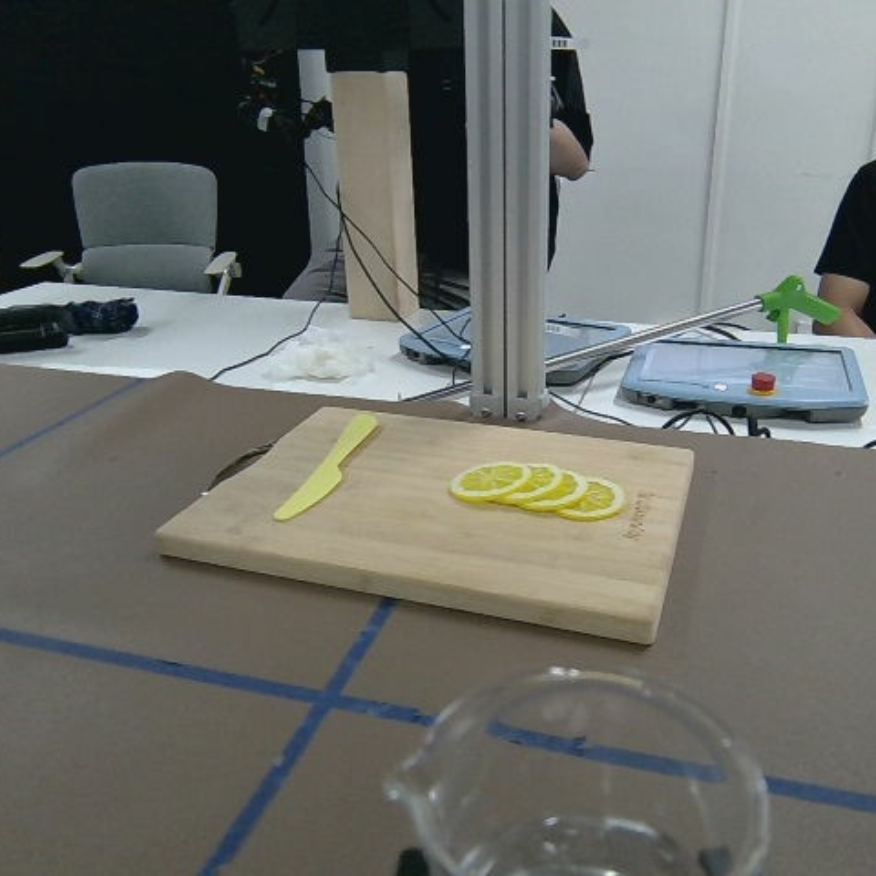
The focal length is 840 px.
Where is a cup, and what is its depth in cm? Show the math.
Pixel: (557, 771)
Opposite edges: (395, 771), (760, 771)
Size in the image = 760 - 395 = 365 px
Actual size ~ 16.7 cm
Depth = focal length * actual size / size in the image = 840 * 16.7 / 365 = 38.4 cm
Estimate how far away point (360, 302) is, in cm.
144.1
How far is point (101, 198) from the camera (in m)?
2.559
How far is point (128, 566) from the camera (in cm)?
55.1
